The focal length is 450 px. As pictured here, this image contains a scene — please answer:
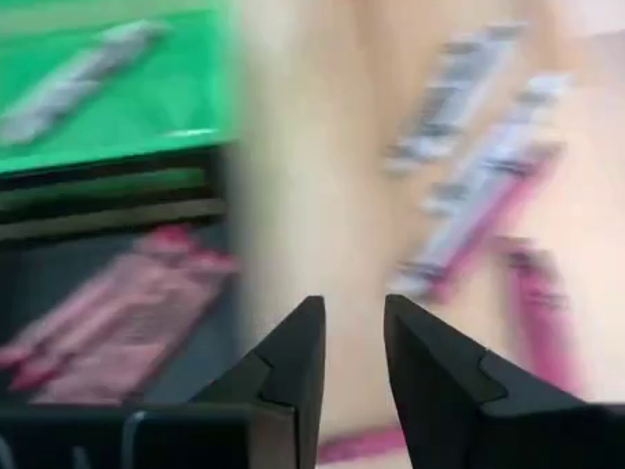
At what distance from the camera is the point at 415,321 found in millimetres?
90

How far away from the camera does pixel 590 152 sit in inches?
7.83

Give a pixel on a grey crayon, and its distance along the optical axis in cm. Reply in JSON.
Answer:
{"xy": [74, 78], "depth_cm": 21.7}

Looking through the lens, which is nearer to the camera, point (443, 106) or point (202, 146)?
point (202, 146)

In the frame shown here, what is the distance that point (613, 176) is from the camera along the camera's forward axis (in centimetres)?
19.5

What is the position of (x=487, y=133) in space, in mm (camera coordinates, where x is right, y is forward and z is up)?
(81, 205, 47)

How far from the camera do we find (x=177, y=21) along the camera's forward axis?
0.753 ft

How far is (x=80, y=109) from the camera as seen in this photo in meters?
0.223

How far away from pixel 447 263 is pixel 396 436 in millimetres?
72

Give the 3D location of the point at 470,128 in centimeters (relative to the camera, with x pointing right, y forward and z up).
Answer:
(7.4, 20.6, 4.9)

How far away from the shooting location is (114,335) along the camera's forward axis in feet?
0.607

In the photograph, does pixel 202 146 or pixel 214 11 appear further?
pixel 214 11

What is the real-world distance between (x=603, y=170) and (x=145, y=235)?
0.679 ft

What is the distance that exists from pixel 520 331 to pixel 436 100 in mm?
108

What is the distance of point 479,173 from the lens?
0.650 feet

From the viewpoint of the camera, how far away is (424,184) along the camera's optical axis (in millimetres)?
201

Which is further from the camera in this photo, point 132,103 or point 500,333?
point 132,103
